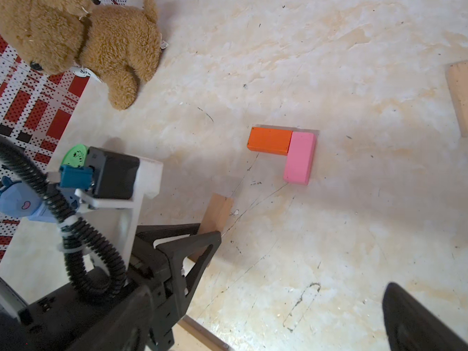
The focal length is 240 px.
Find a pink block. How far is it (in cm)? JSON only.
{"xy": [303, 141], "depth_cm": 29.4}
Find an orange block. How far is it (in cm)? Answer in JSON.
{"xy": [270, 141], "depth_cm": 31.2}
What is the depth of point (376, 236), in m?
0.247
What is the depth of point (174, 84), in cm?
44.2
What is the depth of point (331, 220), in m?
0.269
